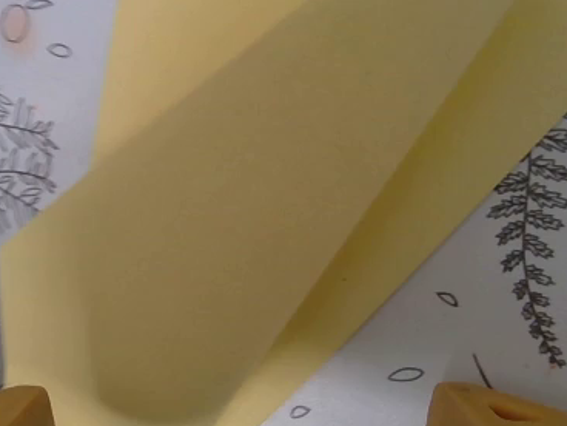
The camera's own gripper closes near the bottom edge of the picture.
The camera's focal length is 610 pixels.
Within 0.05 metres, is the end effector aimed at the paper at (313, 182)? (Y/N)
Y
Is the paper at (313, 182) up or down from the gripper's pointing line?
up
